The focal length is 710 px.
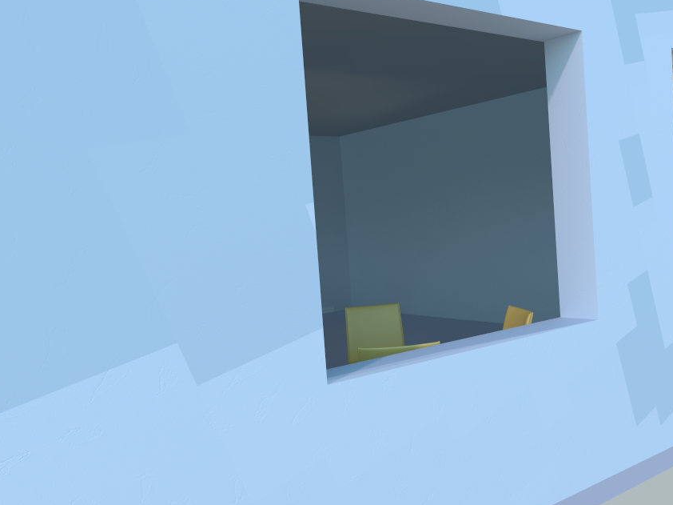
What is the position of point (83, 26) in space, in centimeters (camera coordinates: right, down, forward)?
(-63, -56, 180)

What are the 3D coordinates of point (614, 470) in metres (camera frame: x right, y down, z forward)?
(1.25, 0.99, 3.15)

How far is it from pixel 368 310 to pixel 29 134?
2.94 meters

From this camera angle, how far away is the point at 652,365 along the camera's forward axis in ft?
11.0

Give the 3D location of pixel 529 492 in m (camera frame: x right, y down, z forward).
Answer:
(0.77, 0.96, 2.80)

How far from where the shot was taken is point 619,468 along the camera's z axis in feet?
10.4

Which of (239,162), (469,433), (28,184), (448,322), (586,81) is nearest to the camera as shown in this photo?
(28,184)

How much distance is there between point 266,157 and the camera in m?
2.10

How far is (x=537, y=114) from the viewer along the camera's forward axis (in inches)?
291

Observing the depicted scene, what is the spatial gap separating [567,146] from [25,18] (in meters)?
2.29

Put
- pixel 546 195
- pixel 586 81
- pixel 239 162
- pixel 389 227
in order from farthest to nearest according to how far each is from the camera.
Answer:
pixel 389 227 → pixel 546 195 → pixel 586 81 → pixel 239 162

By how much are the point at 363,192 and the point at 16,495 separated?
8376 millimetres

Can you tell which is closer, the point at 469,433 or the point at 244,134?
the point at 244,134

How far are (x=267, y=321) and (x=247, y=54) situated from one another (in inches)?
30.7

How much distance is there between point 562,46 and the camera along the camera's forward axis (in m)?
3.13

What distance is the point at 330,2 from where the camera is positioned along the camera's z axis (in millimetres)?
2458

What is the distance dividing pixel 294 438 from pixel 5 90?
123 centimetres

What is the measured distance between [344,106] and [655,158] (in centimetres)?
472

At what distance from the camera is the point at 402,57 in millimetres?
5588

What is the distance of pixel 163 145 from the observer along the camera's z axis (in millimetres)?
1917

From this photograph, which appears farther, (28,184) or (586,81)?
(586,81)

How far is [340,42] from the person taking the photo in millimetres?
5032

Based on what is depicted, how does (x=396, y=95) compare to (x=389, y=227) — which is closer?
(x=396, y=95)
